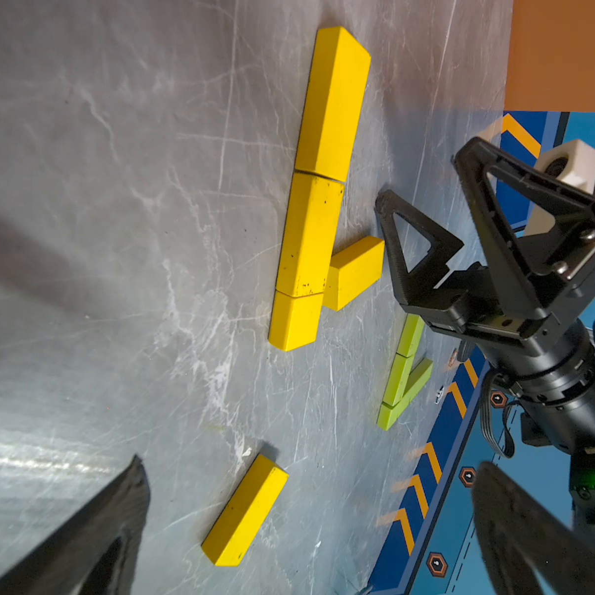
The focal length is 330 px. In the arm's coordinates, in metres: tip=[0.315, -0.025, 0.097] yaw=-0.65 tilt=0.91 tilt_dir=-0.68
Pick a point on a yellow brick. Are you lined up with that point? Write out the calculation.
Yellow brick: pixel (296, 313)
Going straight down, the gripper lands at: (158, 359)
Offset right in the image ≈ 0.071 m
Offset up in the image ≈ -0.008 m (as if seen from straight overhead; perspective puts the point's pixel above the landing spot)
Image right, in the arm's axes = (cos(yaw), sin(yaw)) = (cos(-0.65), sin(-0.65)) = (0.796, -0.605)
Image up, in the arm's axes = (-sin(yaw), cos(yaw)) = (0.605, 0.796)
Move = offset right × image right + offset up × image up = 0.071 × (0.796, -0.605) + (-0.008) × (0.605, 0.796) = (0.052, -0.049) m
Goal = tip + move = (0.315, -0.025) + (0.052, -0.049) = (0.367, -0.074) m
Distance to move = √(0.052² + (-0.049)²) = 0.071 m
Lined up (within 0.02 m)? 0.071 ≥ 0.02, so no
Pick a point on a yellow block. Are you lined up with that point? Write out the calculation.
Yellow block: pixel (230, 538)
Going straight down, the gripper lands at: (158, 359)
Offset right in the image ≈ 0.009 m
Offset up in the image ≈ -0.129 m
Image right, in the arm's axes = (cos(yaw), sin(yaw)) = (cos(-0.65), sin(-0.65)) = (0.796, -0.605)
Image up, in the arm's axes = (-sin(yaw), cos(yaw)) = (0.605, 0.796)
Move = offset right × image right + offset up × image up = 0.009 × (0.796, -0.605) + (-0.129) × (0.605, 0.796) = (-0.071, -0.108) m
Goal = tip + move = (0.315, -0.025) + (-0.071, -0.108) = (0.244, -0.133) m
Distance to move = √((-0.071)² + (-0.108)²) = 0.129 m
Lined up (within 0.02 m)? 0.129 ≥ 0.02, so no
